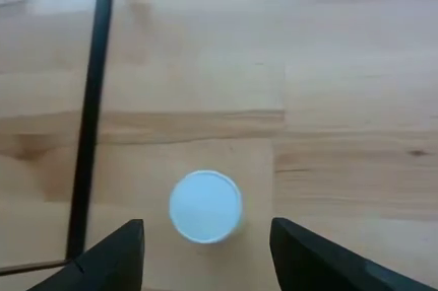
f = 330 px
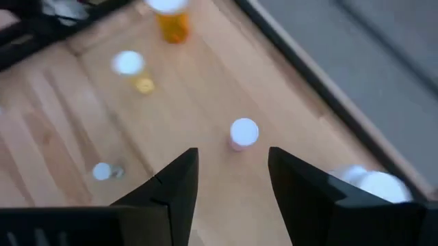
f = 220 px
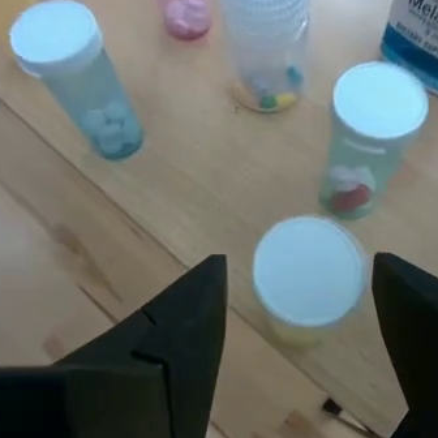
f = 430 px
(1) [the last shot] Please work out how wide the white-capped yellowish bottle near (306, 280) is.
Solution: That'd be about 27 mm.
